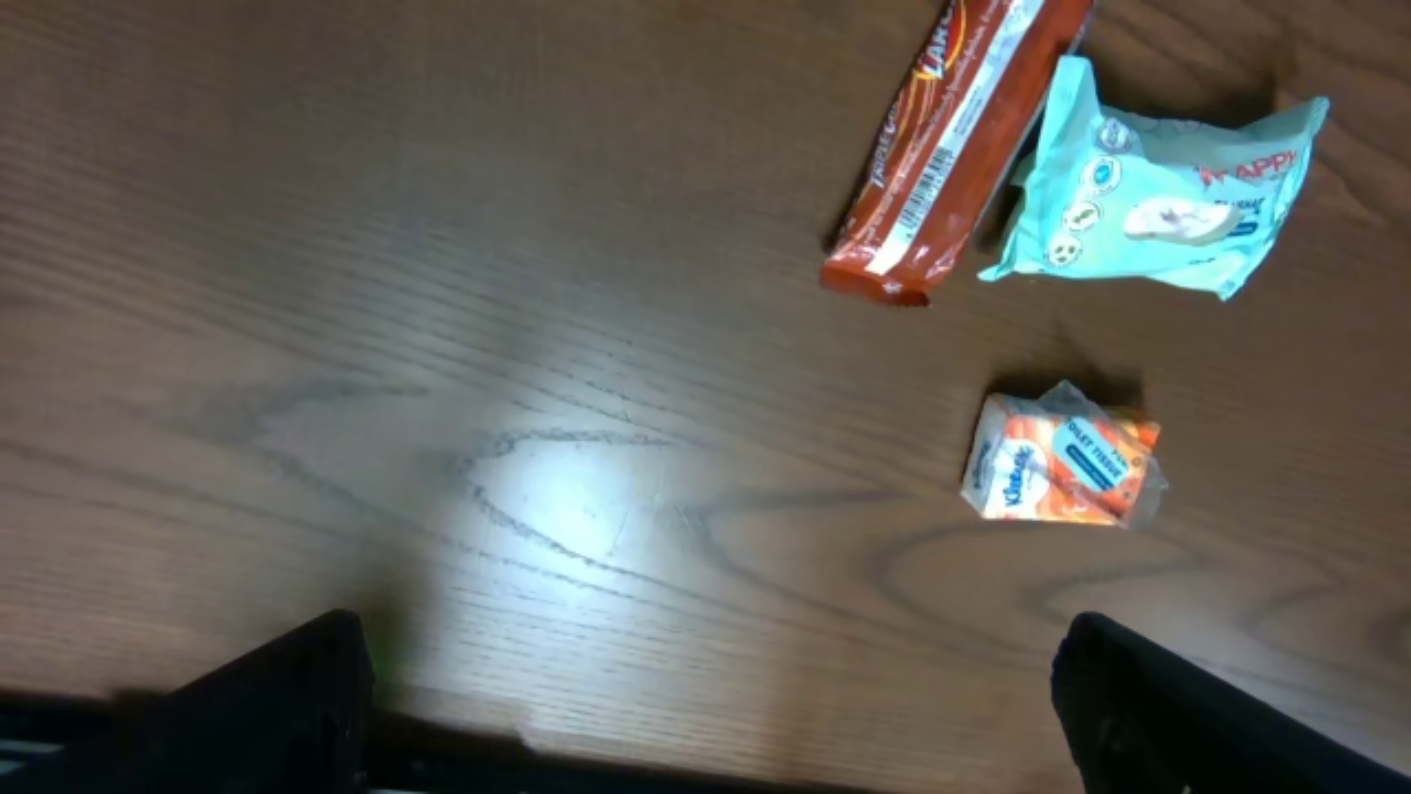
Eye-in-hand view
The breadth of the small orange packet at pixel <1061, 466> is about 3.1 inches.
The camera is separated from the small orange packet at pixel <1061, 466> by 12.3 inches.
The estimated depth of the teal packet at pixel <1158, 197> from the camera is 10.1 inches.
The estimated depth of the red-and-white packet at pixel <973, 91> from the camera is 10.1 inches.
